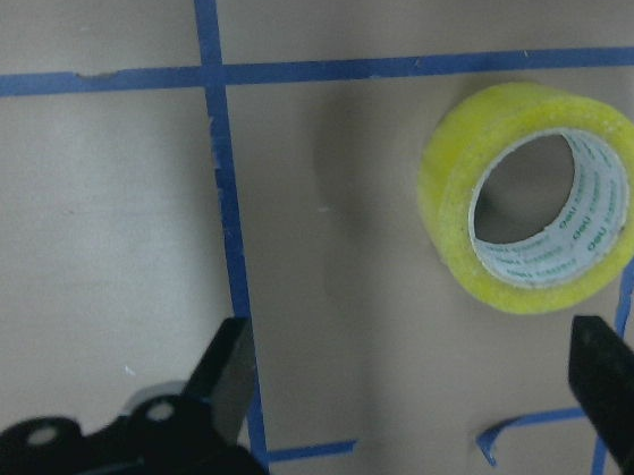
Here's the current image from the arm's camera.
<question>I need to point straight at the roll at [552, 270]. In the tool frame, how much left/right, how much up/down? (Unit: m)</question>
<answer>The gripper should go 0.083 m right and 0.025 m down.</answer>
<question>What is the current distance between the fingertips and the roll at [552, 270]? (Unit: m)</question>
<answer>0.153 m from the fingertips.</answer>
